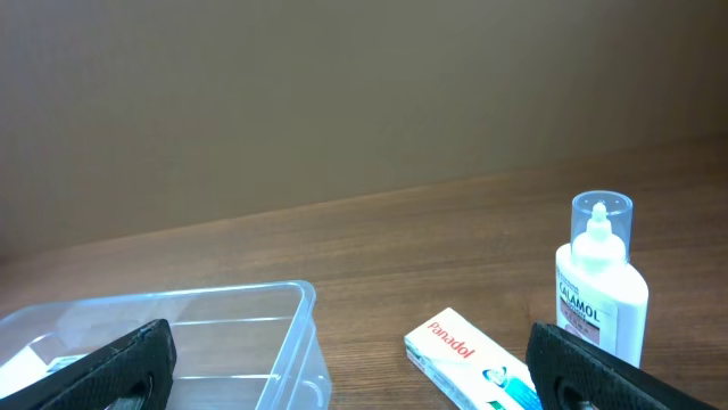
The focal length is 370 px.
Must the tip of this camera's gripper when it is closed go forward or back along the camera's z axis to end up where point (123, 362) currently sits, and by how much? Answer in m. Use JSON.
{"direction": "back", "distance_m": 0.021}

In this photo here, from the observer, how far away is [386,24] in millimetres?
515

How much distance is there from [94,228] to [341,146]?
0.53 metres

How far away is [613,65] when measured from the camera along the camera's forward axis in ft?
1.69

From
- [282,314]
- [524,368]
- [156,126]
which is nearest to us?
[524,368]

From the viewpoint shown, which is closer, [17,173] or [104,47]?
[104,47]

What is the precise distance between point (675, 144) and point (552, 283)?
38.9 cm

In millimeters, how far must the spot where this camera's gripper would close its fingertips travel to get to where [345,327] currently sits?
284

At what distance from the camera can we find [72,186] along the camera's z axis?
2.251ft

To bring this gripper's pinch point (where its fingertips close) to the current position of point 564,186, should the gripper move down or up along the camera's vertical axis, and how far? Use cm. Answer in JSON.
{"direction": "up", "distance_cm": 6.0}

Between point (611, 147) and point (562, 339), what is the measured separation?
23.85 inches

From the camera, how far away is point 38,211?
720 mm

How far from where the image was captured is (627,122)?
54.7cm

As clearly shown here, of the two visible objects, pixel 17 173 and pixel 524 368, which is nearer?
pixel 524 368

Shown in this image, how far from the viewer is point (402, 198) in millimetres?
595

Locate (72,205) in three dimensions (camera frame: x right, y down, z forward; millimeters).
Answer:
(-558, 3, 707)

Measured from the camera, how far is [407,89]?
55.3 cm

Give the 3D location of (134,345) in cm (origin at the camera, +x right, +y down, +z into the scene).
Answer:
(-4.8, 3.0, 7.7)

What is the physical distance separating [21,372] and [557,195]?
2.069 ft

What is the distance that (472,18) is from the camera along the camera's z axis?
1.648ft

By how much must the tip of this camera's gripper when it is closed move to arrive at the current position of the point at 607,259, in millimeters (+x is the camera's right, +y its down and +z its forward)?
(143, -3, 116)

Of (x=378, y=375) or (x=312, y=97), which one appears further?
(x=312, y=97)

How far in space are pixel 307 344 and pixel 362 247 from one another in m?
0.25

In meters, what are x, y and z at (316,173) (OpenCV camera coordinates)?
(-0.074, -0.051, 0.631)

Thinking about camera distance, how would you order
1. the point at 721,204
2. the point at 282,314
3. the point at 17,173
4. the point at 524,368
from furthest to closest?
the point at 17,173
the point at 721,204
the point at 282,314
the point at 524,368

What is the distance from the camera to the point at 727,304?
0.29 m

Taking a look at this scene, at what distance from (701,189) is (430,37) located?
0.39 metres
